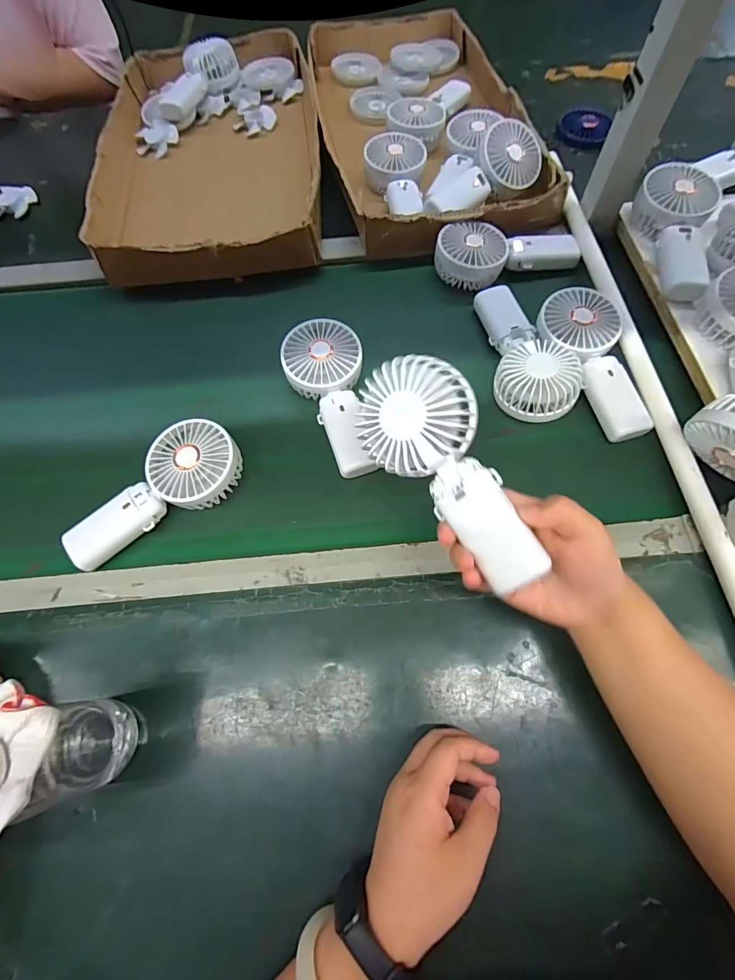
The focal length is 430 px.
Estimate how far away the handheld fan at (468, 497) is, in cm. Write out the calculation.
Edge pixels: (386, 360), (504, 597)
Real size ≈ 18.8 cm
Size in the image = √((504 - 386)² + (597 - 360)²) = 265 px
Depth = focal length · real size / size in the image = 430 · 18.8 / 265 = 30.5 cm
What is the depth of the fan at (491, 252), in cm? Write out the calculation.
Edge pixels: (433, 256), (580, 256)
Real size ≈ 18.6 cm
Size in the image = 580 - 433 = 147 px
Depth = focal length · real size / size in the image = 430 · 18.6 / 147 = 54.4 cm
